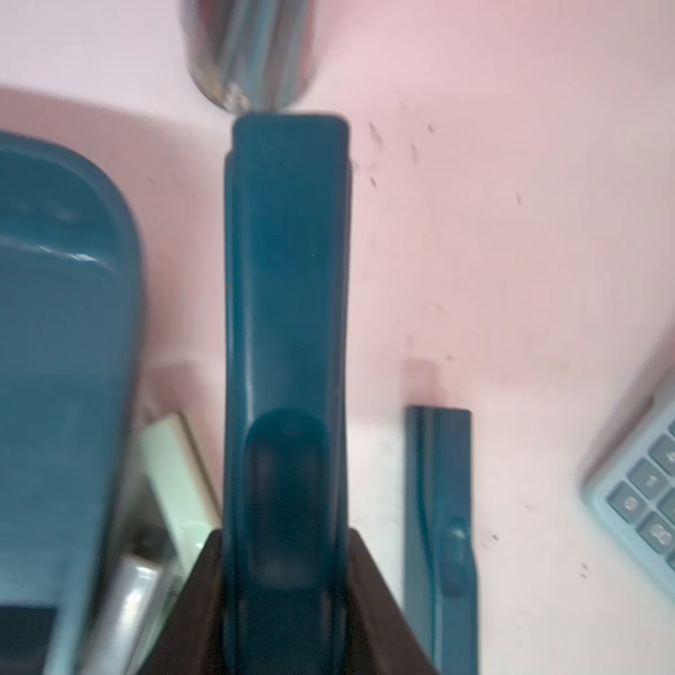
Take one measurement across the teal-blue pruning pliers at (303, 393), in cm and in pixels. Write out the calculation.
Physical size ≈ 2.2 cm
Edge pixels: (226, 393), (345, 393)
Size in pixels = 345 − 226 = 119 px
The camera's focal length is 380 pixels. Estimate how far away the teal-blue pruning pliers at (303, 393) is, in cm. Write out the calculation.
Distance from the camera = focal length × physical size / size in pixels = 380 × 2.2 / 119 = 7.0 cm
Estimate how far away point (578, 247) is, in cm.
24.0
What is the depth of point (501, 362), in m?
0.225
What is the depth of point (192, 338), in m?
0.213
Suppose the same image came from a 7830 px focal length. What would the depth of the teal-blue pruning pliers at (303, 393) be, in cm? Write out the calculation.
Distance from the camera = focal length × physical size / size in pixels = 7830 × 2.2 / 119 = 144.8 cm
